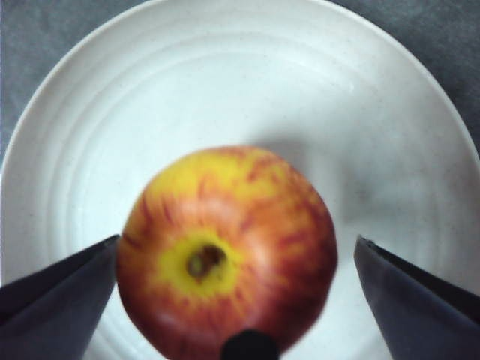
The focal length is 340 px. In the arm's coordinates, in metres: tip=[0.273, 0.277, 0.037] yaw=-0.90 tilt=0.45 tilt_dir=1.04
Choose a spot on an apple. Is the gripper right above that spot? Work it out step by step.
Apple: pixel (227, 249)
Where the gripper would land: (245, 244)
Error right in the picture ≈ 0.002 m
Error up in the picture ≈ 0.004 m
Picture right, in the arm's axes = (cos(yaw), sin(yaw)) = (cos(-0.90), sin(-0.90)) = (0.622, -0.783)
Picture up, in the arm's axes = (-sin(yaw), cos(yaw)) = (0.783, 0.622)
Move = error right · picture right + error up · picture up = 0.002 · (0.622, -0.783) + 0.004 · (0.783, 0.622) = (0.004, 0.001) m
New position = tip + move = (0.273, 0.277) + (0.004, 0.001) = (0.277, 0.278) m
Distance to move = √(0.004² + 0.001²) = 0.004 m
Lined up (within 0.02 m)? 0.004 < 0.02, so yes
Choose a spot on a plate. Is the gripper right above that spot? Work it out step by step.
Plate: pixel (298, 79)
Where the gripper would land: (245, 244)
Error right in the picture ≈ 0.020 m
Error up in the picture ≈ 0.069 m
Picture right, in the arm's axes = (cos(yaw), sin(yaw)) = (cos(-0.90), sin(-0.90)) = (0.622, -0.783)
Picture up, in the arm's axes = (-sin(yaw), cos(yaw)) = (0.783, 0.622)
Move = error right · picture right + error up · picture up = 0.020 · (0.622, -0.783) + 0.069 · (0.783, 0.622) = (0.066, 0.027) m
New position = tip + move = (0.273, 0.277) + (0.066, 0.027) = (0.339, 0.304) m
Distance to move = √(0.066² + 0.027²) = 0.071 m
Lined up (within 0.02 m)? 0.071 ≥ 0.02, so no
